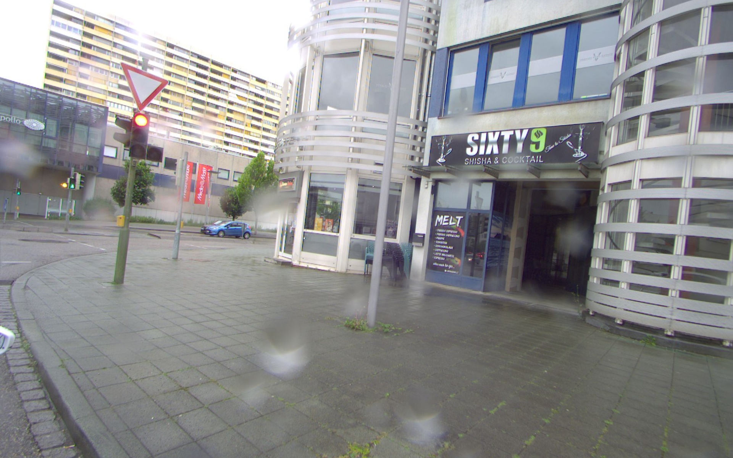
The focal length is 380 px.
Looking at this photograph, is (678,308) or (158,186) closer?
(678,308)

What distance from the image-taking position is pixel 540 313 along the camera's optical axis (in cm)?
810

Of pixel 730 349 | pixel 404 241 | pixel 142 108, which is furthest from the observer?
pixel 404 241

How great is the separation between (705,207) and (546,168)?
3.44m

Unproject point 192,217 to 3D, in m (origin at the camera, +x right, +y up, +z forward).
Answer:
(-25.38, 3.05, 54.58)

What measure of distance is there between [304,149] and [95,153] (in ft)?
128

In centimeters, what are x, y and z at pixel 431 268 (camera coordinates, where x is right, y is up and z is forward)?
(197, -87, 1166)

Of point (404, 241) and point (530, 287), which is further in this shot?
point (530, 287)

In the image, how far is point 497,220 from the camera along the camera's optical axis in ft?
35.6

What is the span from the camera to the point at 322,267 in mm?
12822

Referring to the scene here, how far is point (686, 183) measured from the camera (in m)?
6.13

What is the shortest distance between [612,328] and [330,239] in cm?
851

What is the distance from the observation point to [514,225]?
11825 mm

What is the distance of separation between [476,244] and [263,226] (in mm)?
54811

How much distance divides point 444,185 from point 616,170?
16.3 feet

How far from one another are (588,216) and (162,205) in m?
51.9

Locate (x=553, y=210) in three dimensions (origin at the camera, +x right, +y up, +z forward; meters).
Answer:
(8.28, 1.26, 16.84)

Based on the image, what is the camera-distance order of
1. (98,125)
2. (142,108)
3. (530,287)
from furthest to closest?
(98,125) > (530,287) > (142,108)

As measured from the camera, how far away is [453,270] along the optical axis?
36.7ft

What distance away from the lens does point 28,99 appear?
3658 centimetres

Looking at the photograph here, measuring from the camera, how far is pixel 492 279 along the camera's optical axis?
10921mm

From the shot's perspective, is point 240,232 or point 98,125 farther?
point 98,125

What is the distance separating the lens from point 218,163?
56299mm
